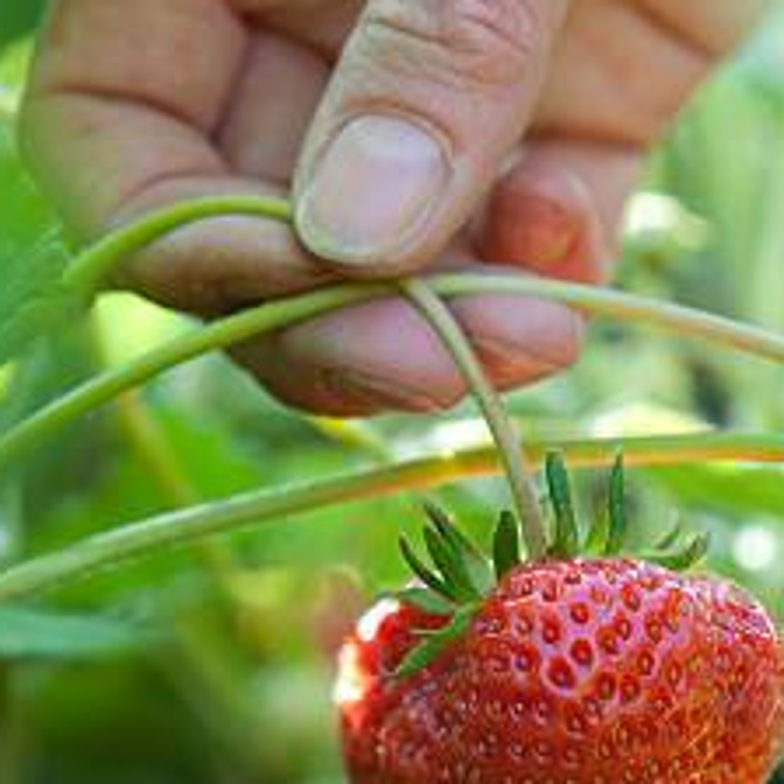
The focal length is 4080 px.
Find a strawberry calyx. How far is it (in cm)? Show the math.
Pixel: (502, 551)
Edge pixels: (397, 600), (701, 533)
Apparent span = √((701 - 397)² + (600 - 533)²) = 311 px
Real span ≈ 2.9 cm
Depth = focal length · real span / apparent span = 4080 · 2.9 / 311 = 38.0 cm
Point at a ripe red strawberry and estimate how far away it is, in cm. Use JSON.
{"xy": [561, 677], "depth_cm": 36.0}
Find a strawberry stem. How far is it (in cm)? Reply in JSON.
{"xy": [460, 470], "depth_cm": 40.3}
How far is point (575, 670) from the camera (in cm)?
36.0
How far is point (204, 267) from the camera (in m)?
0.408
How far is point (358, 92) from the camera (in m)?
0.420
